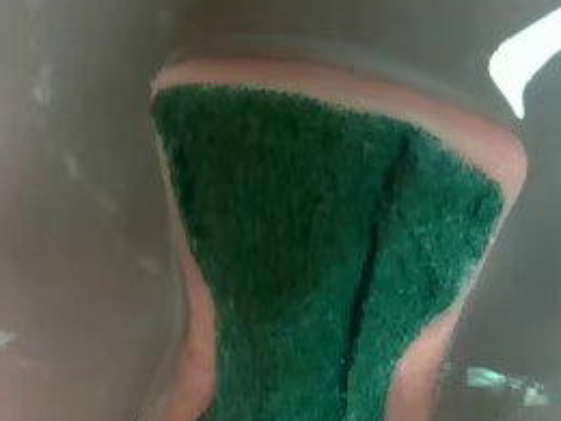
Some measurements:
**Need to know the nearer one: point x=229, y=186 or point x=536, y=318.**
point x=229, y=186

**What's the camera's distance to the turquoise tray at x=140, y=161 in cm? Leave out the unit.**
no turquoise tray in this image

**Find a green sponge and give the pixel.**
x=318, y=370

